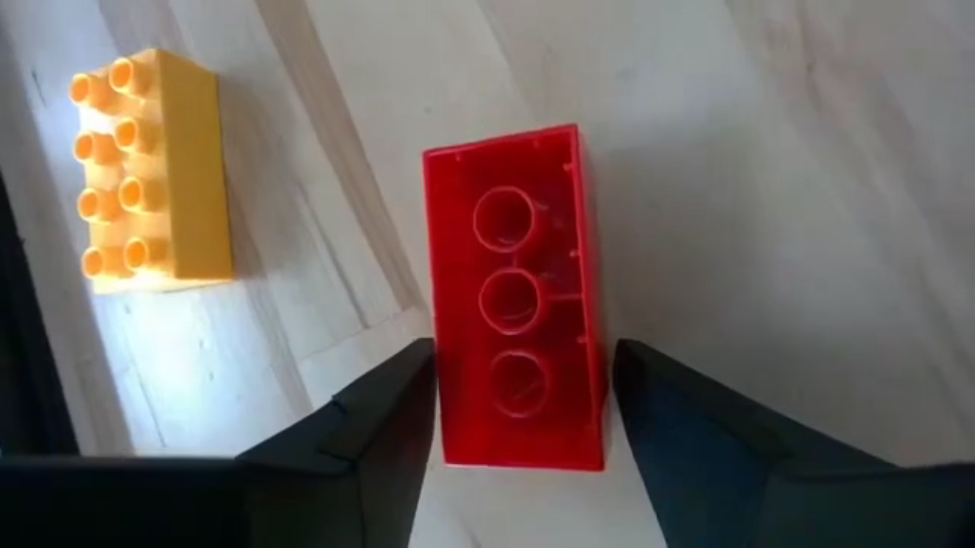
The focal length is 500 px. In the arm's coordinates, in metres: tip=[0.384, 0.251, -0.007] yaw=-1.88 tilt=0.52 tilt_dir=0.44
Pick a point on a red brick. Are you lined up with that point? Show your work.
Red brick: pixel (515, 297)
Where the gripper would land: (536, 364)
Gap right in the image ~ 0.002 m
Gap up in the image ~ 0.015 m
Image right, in the arm's axes = (cos(yaw), sin(yaw)) = (cos(-1.88), sin(-1.88)) = (-0.304, -0.953)
Image up, in the arm's axes = (-sin(yaw), cos(yaw)) = (0.953, -0.304)
Move = gap right * image right + gap up * image up = 0.002 * (-0.304, -0.953) + 0.015 * (0.953, -0.304) = (0.014, -0.006) m
Target = tip + move = (0.384, 0.251) + (0.014, -0.006) = (0.398, 0.245) m
Distance to move = sqrt(0.014**2 + (-0.006)**2) = 0.015 m
Lined up (within 0.02 m)? 0.015 < 0.02, so yes
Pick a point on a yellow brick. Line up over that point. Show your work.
Yellow brick: pixel (150, 168)
Where the gripper would land: (536, 364)
Gap right in the image ~ -0.100 m
Gap up in the image ~ 0.050 m
Image right, in the arm's axes = (cos(yaw), sin(yaw)) = (cos(-1.88), sin(-1.88)) = (-0.304, -0.953)
Image up, in the arm's axes = (-sin(yaw), cos(yaw)) = (0.953, -0.304)
Move = gap right * image right + gap up * image up = -0.100 * (-0.304, -0.953) + 0.050 * (0.953, -0.304) = (0.078, 0.080) m
Target = tip + move = (0.384, 0.251) + (0.078, 0.080) = (0.462, 0.331) m
Distance to move = sqrt(0.078**2 + 0.080**2) = 0.112 m
Lined up before the move (within 0.02 m)? 0.112 >= 0.02, so no
